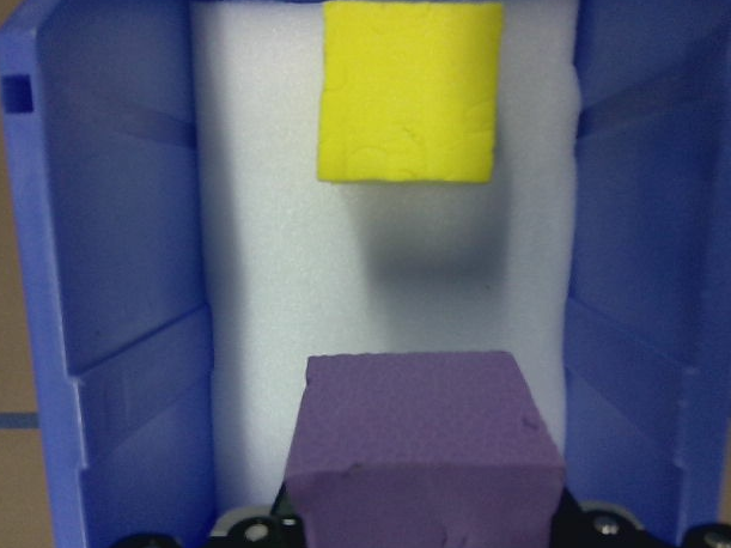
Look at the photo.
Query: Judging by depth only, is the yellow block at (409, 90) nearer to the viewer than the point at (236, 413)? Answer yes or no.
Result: Yes.
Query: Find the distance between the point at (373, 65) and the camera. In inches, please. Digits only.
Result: 7.1
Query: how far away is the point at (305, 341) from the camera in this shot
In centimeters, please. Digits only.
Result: 25.6
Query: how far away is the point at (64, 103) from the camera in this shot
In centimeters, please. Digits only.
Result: 16.1
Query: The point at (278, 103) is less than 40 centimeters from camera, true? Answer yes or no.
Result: Yes.
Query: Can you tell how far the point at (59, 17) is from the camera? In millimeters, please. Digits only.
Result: 158
